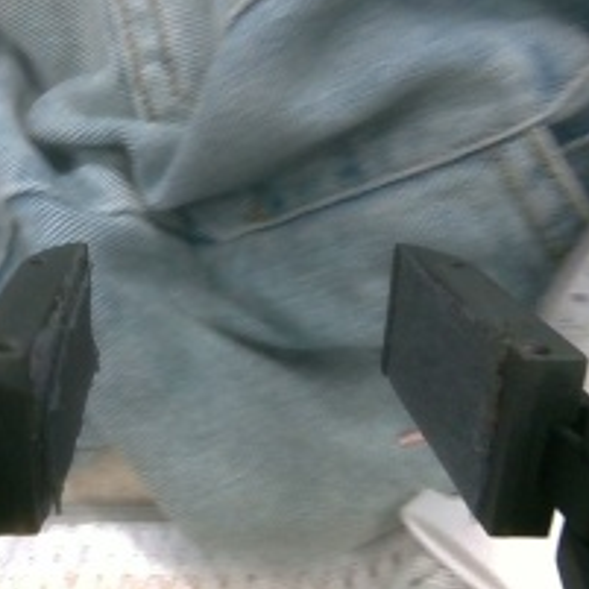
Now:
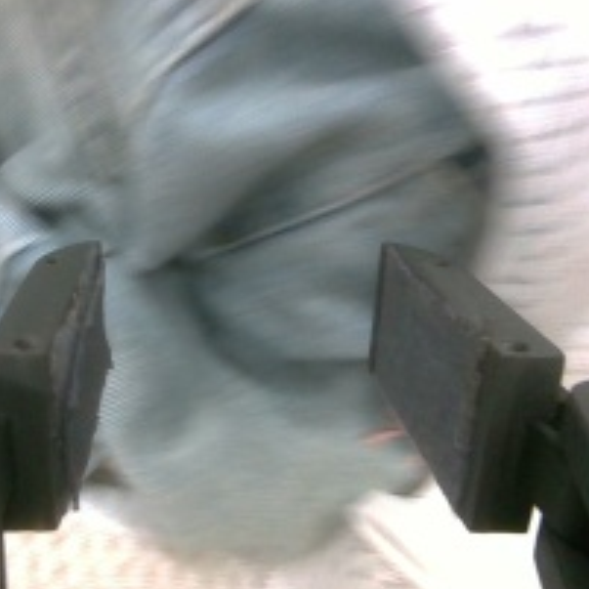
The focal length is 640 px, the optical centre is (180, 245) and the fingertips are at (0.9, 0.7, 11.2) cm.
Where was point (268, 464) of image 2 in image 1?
[300, 456]
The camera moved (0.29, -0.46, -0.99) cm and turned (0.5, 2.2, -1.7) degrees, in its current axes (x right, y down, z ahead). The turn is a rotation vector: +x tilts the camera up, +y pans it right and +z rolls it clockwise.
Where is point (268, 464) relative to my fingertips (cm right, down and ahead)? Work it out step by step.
Match in image 1: (300, 456)
Lens distortion: small
With the camera's turn undone = (300, 456) rotated by (-0.5, -2.2, 1.7) degrees = (269, 464)
Shift in x = 269 - 268 = 1 px, too small to triangulate
Depth ≈ 13.7 cm
Right of the camera = (x - centre x) * depth / focal length = (268 - 180) * 13.7 / 640 = 1.9 cm
Down from the camera = (y - centre y) * depth / focal length = (464 - 245) * 13.7 / 640 = 4.7 cm
Offset = (right, down, depth) - fingertips = (1.9, 4.7, 13.7) - (0.9, 0.7, 11.2) = (1.0, 4.0, 2.5) cm
If I closed now, would that point be between the fingertips? no
